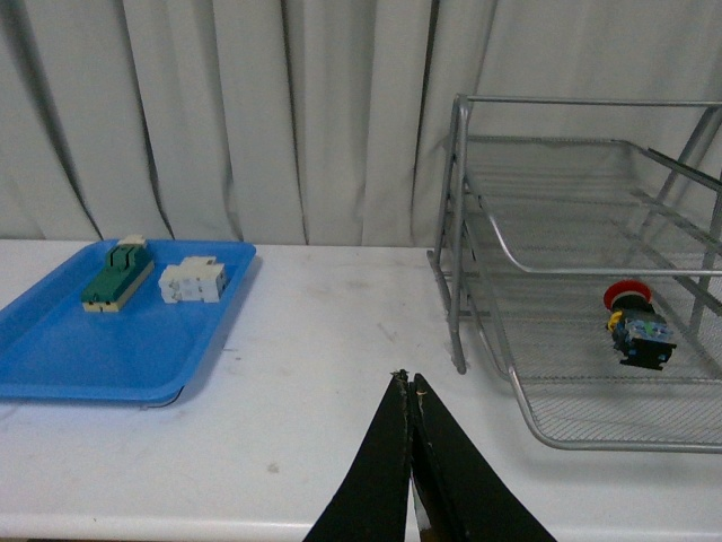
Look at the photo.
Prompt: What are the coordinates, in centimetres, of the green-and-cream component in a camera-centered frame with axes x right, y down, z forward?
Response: (-33.1, -0.4, 60.1)

